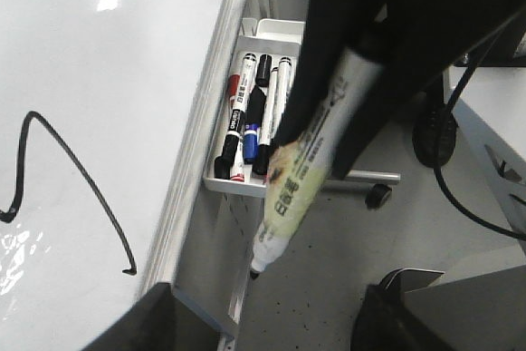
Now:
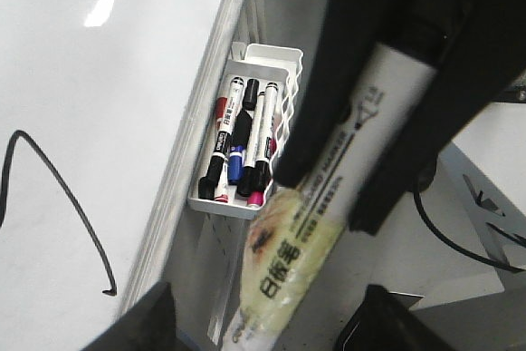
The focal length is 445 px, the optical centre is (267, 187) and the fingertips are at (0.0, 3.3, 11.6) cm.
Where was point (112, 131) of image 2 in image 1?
[125, 110]
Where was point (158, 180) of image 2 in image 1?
[173, 159]
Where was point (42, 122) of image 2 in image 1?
[55, 103]
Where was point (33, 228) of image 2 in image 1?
[51, 208]
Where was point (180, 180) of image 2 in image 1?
[195, 159]
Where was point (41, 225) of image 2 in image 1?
[58, 206]
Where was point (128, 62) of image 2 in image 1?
[139, 42]
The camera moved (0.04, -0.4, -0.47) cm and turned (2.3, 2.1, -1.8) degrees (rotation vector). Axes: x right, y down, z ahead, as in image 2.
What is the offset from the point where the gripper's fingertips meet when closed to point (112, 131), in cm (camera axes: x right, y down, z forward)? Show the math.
Same point in image 1: (125, 110)
Lens distortion: small
Without the rotation = (125, 110) rotated by (-2.3, -2.1, 1.8) degrees = (110, 123)
Shift in y = 123 - 131 = -8 px, too small to triangulate
Depth: about 28.4 cm
Right of the camera = (x - centre x) * depth / focal length = (112 - 267) * 28.4 / 445 = -9.9 cm
Down from the camera = (y - centre y) * depth / focal length = (131 - 187) * 28.4 / 445 = -3.6 cm
Offset = (right, down, depth) - fingertips = (-9.9, -3.6, 28.4) - (0.0, 3.3, 11.6) = (-9.9, -6.9, 16.8) cm
Between the fingers? no
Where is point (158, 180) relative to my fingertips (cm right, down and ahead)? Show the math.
Same point in image 1: (173, 159)
Lens distortion: small
Without the rotation = (173, 159) rotated by (-2.3, -2.1, 1.8) degrees = (157, 174)
Shift in y = 174 - 180 = -6 px, too small to triangulate
Depth: about 29.7 cm
Right of the camera = (x - centre x) * depth / focal length = (158 - 267) * 29.7 / 445 = -7.3 cm
Down from the camera = (y - centre y) * depth / focal length = (180 - 187) * 29.7 / 445 = -0.5 cm
Offset = (right, down, depth) - fingertips = (-7.3, -0.5, 29.7) - (0.0, 3.3, 11.6) = (-7.3, -3.8, 18.1) cm
Between the fingers? no
